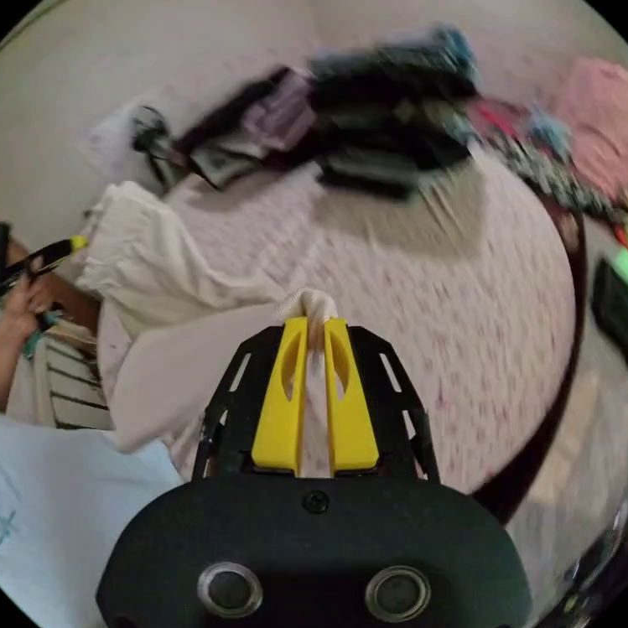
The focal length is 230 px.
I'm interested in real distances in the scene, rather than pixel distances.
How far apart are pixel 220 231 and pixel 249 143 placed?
23.4 centimetres

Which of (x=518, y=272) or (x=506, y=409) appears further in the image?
(x=518, y=272)

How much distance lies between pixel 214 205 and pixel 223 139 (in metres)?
0.182

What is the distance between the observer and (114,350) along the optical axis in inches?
16.39

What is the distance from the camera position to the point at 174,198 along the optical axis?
701 mm

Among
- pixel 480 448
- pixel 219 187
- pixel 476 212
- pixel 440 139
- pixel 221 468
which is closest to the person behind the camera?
pixel 221 468

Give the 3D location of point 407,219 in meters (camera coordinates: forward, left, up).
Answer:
(0.403, -0.175, 0.179)

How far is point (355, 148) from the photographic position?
1.300 feet

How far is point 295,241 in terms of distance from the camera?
1.414ft

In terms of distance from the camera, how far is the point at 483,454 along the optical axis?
0.205 meters

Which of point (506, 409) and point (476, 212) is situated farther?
point (476, 212)

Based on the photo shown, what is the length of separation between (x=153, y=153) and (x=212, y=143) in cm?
98.3

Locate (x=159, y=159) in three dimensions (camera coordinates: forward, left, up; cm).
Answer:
(110.3, 96.3, 97.5)

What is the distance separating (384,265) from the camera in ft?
1.191

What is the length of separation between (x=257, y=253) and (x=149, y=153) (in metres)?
1.364

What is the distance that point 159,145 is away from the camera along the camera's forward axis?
3.413 feet

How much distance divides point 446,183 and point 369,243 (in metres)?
0.270

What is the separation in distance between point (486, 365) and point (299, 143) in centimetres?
63.2

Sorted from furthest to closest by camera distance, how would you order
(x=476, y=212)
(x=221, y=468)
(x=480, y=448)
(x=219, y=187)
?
(x=219, y=187) → (x=476, y=212) → (x=480, y=448) → (x=221, y=468)

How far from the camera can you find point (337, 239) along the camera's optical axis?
1.350 ft

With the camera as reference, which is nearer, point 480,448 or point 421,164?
point 480,448

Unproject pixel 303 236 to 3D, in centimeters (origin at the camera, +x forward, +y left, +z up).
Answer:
(43.4, 2.1, 14.7)

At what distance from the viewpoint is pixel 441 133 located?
272 millimetres
